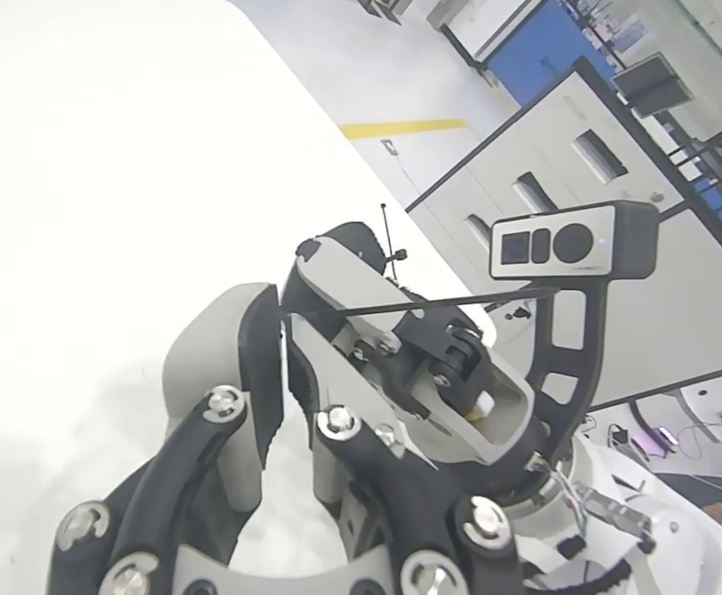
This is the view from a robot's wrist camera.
closer one? pixel (272, 35) / pixel (217, 70) pixel (217, 70)
closer one? pixel (384, 126) / pixel (415, 92) pixel (384, 126)
closer one? pixel (198, 172) / pixel (536, 58) pixel (198, 172)
Pixel (536, 58) from pixel (384, 126), distance? Report lengths in m. Just the number. 2.33
How distant is pixel (415, 92) from pixel (477, 47)? Report lengths in m. Just the number. 1.35
